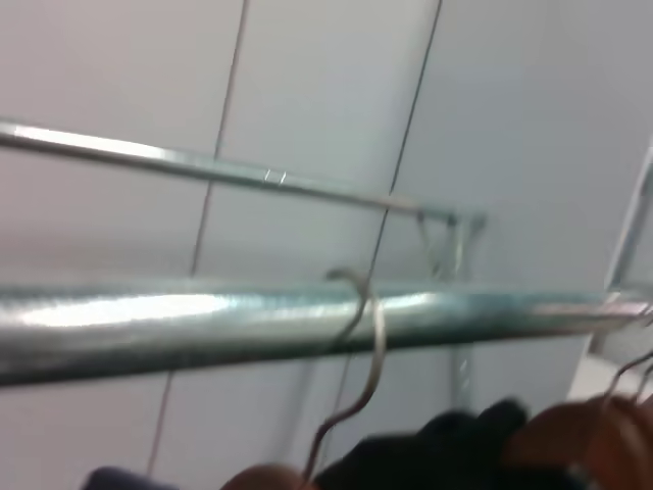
1. How far away from the viewer does the rack at pixel [205, 322] sit?
17.6 centimeters
2. i need the depth for the hook at pixel [381, 339]
22.4 centimeters
3. depth check: the spot at [572, 70] vs the spot at [97, 183], which is farther
the spot at [572, 70]
4. Looking at this photo, is the spot at [450, 107] or the spot at [21, 165] farther from where the picture was taken?
the spot at [450, 107]
